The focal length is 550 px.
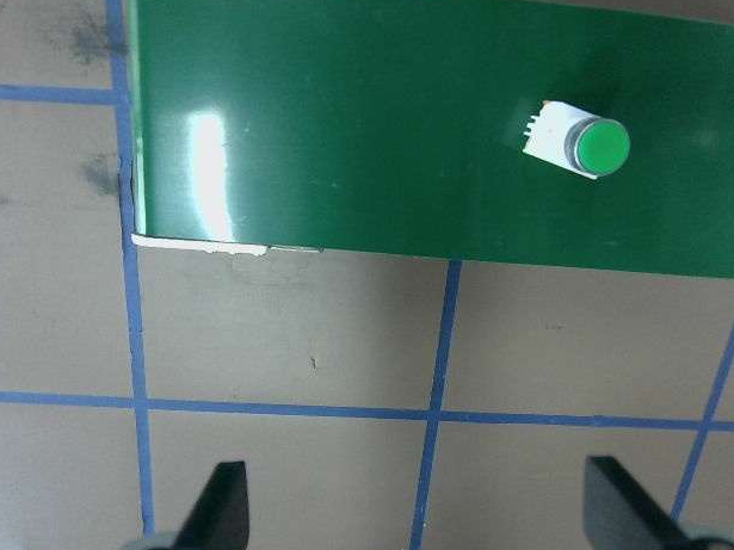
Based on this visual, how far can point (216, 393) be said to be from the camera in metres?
0.45

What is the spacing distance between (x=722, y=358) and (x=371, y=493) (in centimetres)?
31.9

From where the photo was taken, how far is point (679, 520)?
1.692ft

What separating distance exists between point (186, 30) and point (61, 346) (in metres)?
0.27

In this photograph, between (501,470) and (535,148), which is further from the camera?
(501,470)

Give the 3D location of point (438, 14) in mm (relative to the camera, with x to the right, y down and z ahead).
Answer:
(39, -142, 298)

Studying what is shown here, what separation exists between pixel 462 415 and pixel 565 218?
0.20 meters

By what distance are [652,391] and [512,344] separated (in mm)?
133

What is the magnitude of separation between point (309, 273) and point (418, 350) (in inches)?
4.23

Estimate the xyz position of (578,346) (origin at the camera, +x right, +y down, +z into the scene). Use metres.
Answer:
(0.172, 0.058, 0.448)

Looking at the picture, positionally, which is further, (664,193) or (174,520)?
(174,520)

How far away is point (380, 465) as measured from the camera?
48.0 centimetres

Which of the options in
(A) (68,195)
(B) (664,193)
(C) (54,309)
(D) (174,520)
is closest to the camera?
(B) (664,193)

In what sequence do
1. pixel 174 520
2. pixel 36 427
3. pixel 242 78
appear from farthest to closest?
pixel 174 520, pixel 36 427, pixel 242 78

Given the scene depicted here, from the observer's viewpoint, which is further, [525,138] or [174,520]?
[174,520]

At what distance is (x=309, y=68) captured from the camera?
0.30m

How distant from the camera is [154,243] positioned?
0.33m

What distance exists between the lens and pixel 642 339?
1.469 ft

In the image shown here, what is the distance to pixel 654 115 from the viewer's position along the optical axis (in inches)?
12.66

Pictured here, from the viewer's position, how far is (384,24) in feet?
0.98

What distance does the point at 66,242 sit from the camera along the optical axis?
0.40 m

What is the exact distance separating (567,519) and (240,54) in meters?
0.48

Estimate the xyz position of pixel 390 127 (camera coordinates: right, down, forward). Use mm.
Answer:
(14, -85, 316)
